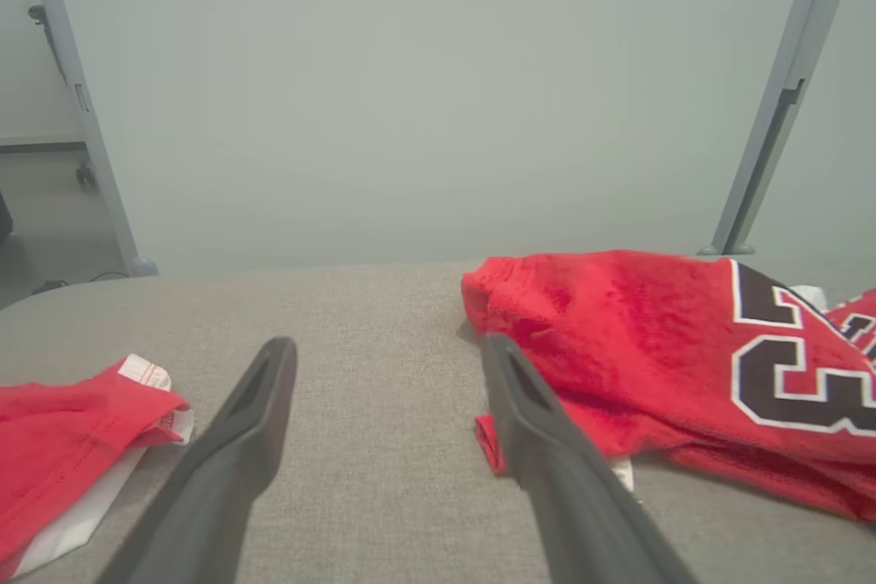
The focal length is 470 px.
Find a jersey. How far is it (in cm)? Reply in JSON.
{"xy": [837, 407], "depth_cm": 19.6}
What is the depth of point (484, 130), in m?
0.677
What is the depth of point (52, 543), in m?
0.200
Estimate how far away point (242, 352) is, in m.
0.324
